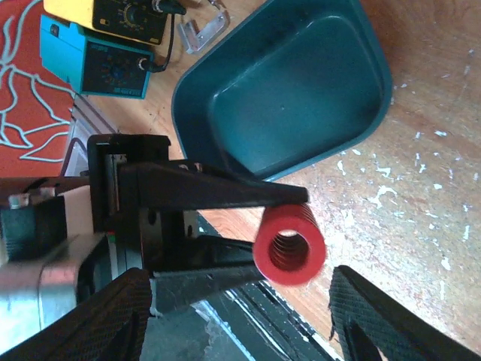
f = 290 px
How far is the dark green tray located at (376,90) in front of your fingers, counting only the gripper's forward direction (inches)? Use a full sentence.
Depth-wise, along the approach, the dark green tray located at (376,90) lies in front of the fingers by 9.2in.
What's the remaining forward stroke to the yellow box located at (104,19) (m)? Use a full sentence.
The approach-axis offset between the TCP and the yellow box located at (104,19) is 0.366m.
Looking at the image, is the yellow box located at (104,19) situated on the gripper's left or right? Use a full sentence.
Aligning the TCP with the yellow box located at (104,19) requires a shift to the left.
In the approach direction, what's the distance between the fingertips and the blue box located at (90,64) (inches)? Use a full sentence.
The along-axis distance from the fingertips to the blue box located at (90,64) works out to 14.5in.
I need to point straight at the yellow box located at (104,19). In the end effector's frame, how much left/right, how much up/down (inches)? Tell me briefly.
Move the gripper 7.3in left and 3.5in up.
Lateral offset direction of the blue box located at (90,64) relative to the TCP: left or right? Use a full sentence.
To center on the blue box located at (90,64), the arm must translate left.
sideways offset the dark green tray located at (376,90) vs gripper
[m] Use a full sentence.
Compared with the fingertips, the dark green tray located at (376,90) sits off to the side by 0.134m right.
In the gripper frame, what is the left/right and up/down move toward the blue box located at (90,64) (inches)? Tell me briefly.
It's 8.6in left and 1.3in up in the gripper's frame.
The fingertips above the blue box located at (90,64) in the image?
No.
